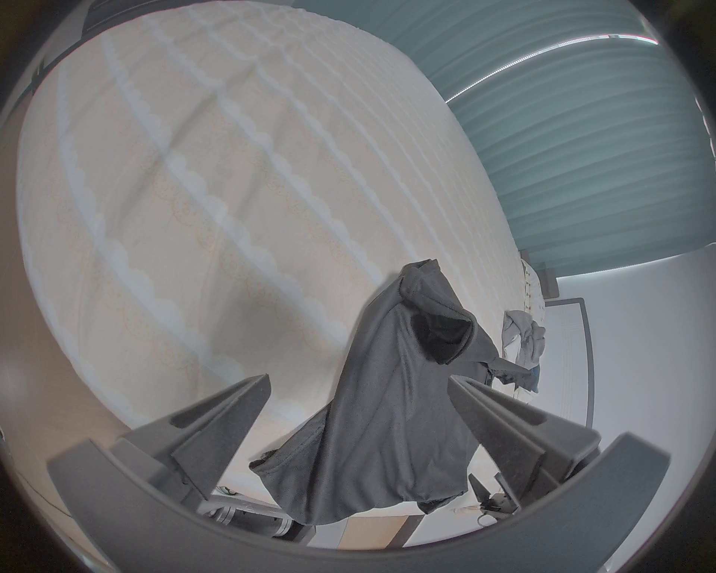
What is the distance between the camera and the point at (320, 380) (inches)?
5.9 in
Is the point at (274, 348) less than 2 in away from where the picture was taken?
no
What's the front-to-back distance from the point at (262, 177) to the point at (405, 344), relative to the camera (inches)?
2.8 in
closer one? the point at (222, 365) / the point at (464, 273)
the point at (222, 365)
